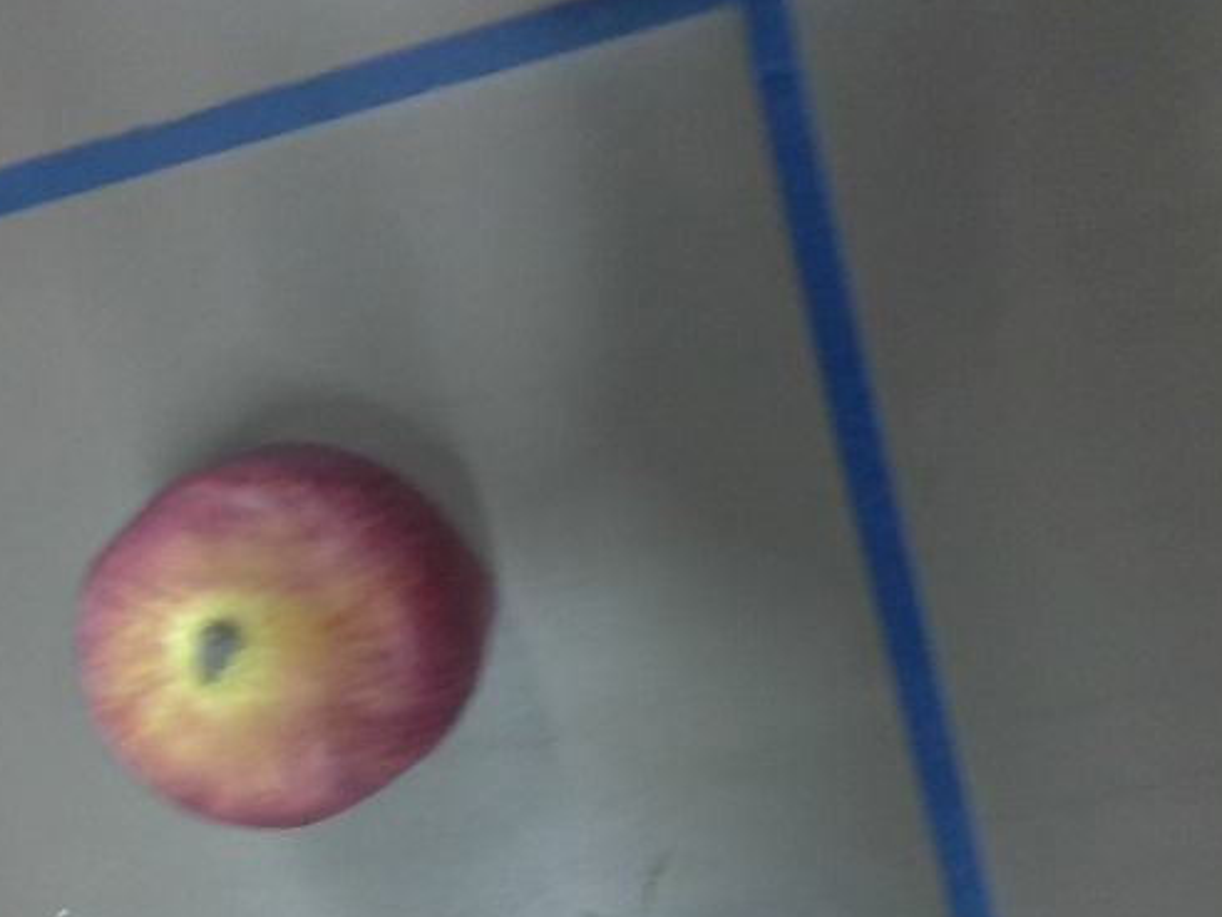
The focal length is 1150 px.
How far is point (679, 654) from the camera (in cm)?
25.6
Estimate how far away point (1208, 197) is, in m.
0.231
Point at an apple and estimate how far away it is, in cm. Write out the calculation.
Position in the image: (286, 612)
Endpoints: (139, 777), (421, 494)
Size in pixels = √((421 - 139)² + (777 - 494)²) = 400 px
Actual size ≈ 8.2 cm
Depth = focal length · actual size / size in pixels = 1150 · 8.2 / 400 = 23.6 cm
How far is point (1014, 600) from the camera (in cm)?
24.9
